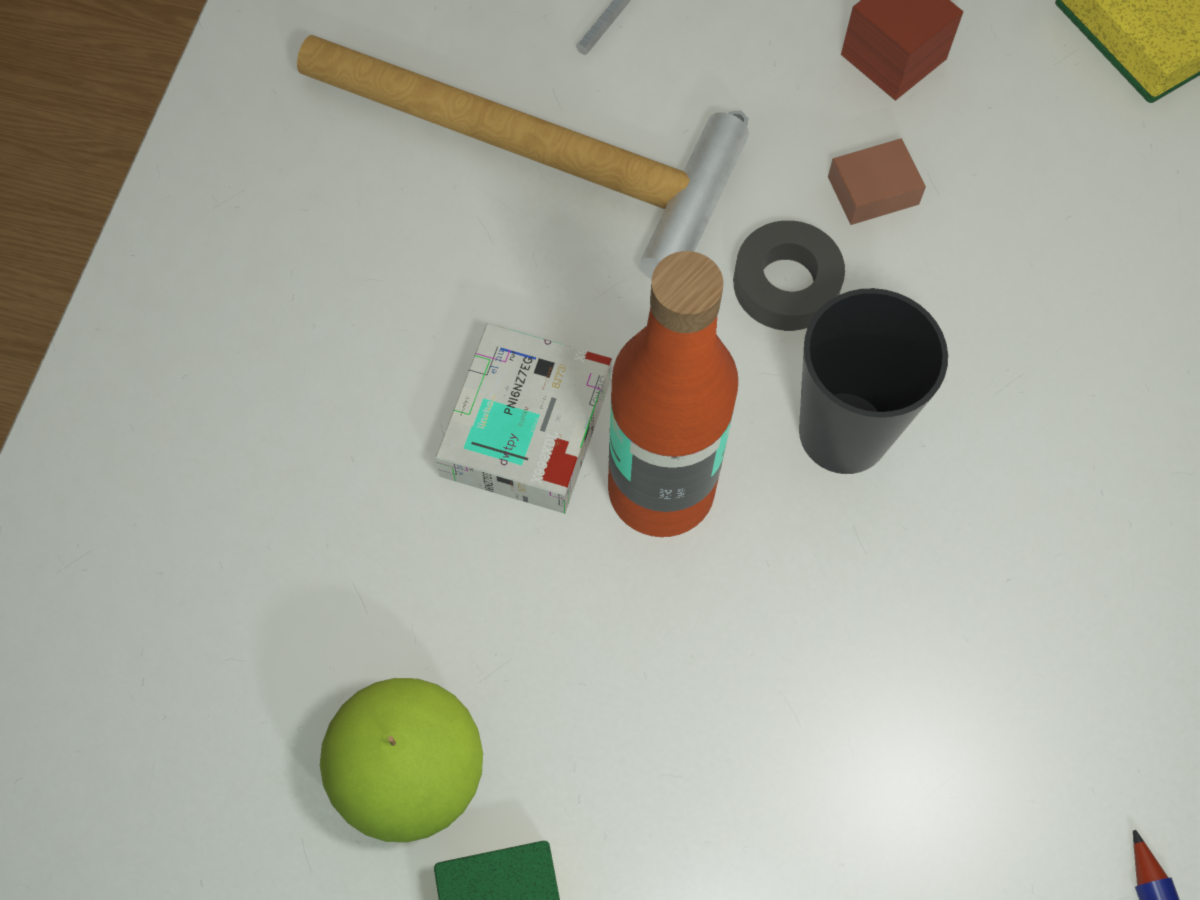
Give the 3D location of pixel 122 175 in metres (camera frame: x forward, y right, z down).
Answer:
(1.955, -0.623, -0.358)

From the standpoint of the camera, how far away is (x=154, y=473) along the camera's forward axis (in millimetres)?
836

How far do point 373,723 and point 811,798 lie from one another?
0.229 metres

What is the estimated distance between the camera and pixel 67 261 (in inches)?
74.98

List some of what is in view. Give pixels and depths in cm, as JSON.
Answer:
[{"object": "box", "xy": [524, 418], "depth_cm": 81.9}]

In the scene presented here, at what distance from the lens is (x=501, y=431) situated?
2.676ft

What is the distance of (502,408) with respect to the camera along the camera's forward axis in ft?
2.694

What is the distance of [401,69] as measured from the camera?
91.5cm

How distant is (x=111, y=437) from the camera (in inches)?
33.23

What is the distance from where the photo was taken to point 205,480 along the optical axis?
834 mm

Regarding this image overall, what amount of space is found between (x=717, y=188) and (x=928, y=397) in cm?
21.3

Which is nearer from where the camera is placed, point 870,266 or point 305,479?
point 305,479

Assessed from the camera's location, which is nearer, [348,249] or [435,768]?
[435,768]

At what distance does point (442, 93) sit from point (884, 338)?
31.1 cm

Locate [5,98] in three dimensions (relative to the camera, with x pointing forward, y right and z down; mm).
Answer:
(2001, -794, -469)

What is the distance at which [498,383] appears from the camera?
827 millimetres

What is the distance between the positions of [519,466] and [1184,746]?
378 mm

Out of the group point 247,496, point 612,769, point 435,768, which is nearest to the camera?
point 435,768
